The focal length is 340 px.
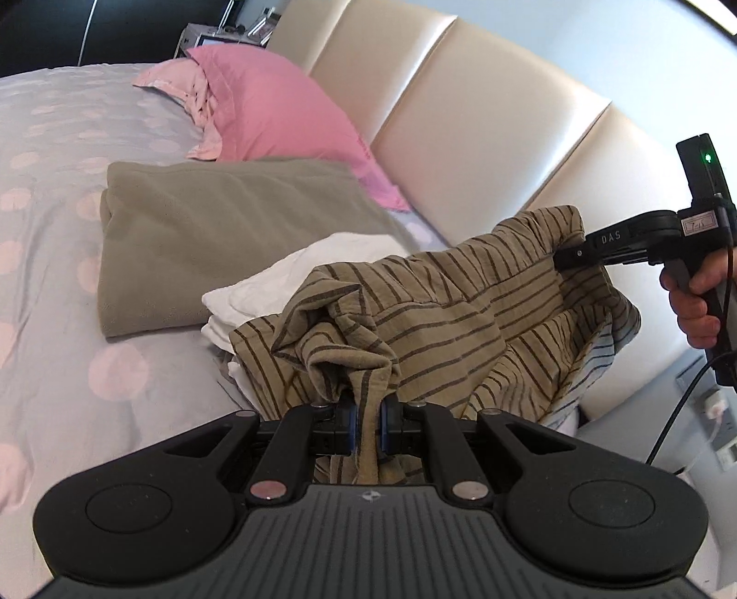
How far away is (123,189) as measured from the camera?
0.338 meters

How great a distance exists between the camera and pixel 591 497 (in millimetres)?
48

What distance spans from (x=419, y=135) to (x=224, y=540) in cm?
91.2

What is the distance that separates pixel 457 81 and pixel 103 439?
36.74 inches

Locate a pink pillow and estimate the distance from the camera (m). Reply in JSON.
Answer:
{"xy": [267, 105], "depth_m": 0.578}

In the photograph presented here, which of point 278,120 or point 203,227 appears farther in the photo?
point 278,120

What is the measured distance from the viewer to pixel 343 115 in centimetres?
71.2

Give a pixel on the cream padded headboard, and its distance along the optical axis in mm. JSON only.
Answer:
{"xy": [459, 115], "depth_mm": 712}

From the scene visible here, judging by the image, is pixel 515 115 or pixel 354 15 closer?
pixel 515 115

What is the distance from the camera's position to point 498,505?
0.055 meters

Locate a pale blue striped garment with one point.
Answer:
(595, 368)

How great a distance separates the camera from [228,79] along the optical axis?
620mm

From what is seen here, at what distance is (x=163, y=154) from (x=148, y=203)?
0.930ft

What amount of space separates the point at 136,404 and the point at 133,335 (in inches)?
3.16

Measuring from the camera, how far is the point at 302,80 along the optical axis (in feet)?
2.221

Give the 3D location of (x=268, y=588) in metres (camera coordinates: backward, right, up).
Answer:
(-0.035, -0.014, -0.040)

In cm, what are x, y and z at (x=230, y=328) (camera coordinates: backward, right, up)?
(-29.9, -12.7, -1.9)

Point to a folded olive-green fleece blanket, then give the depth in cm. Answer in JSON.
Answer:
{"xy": [207, 239], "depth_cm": 35.8}

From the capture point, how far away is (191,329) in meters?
0.342

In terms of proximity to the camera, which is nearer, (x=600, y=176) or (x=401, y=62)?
(x=600, y=176)

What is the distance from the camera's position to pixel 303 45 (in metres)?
0.994
